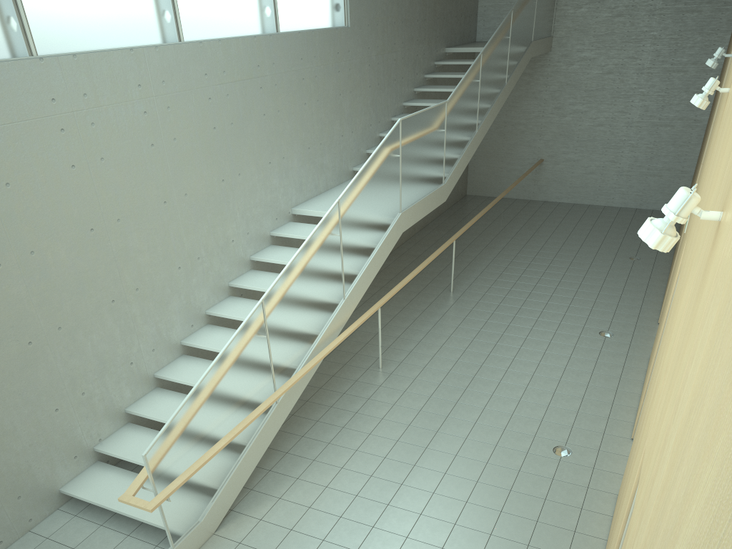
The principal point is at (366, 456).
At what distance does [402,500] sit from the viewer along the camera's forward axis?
5.63m

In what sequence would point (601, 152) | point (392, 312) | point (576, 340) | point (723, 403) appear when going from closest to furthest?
1. point (723, 403)
2. point (576, 340)
3. point (392, 312)
4. point (601, 152)

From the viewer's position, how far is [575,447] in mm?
6186

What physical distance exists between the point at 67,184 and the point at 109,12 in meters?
1.46

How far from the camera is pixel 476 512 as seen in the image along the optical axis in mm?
5462

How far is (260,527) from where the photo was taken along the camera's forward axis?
5.39 metres

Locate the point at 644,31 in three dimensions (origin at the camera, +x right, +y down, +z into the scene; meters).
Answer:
(5.19, -7.91, 11.31)

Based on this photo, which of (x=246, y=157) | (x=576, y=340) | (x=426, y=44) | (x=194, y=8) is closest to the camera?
(x=194, y=8)

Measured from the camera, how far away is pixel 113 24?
16.6 feet

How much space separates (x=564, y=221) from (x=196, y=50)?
8654mm

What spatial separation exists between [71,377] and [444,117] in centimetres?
580

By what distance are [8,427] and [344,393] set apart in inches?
138

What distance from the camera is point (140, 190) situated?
224 inches

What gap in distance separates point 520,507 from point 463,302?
4683 millimetres

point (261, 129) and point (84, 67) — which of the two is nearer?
point (84, 67)

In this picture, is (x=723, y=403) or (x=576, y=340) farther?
(x=576, y=340)

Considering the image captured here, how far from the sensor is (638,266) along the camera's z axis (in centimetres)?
1022

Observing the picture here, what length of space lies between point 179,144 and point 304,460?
11.0ft

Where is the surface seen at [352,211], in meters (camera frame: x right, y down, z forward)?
(-0.14, -2.53, 6.29)

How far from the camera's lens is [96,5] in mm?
4898

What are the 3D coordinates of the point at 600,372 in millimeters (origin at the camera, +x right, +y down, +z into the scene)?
(2864, -1027, 7407)

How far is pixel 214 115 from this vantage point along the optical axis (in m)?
6.32

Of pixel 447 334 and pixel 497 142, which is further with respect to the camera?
pixel 497 142
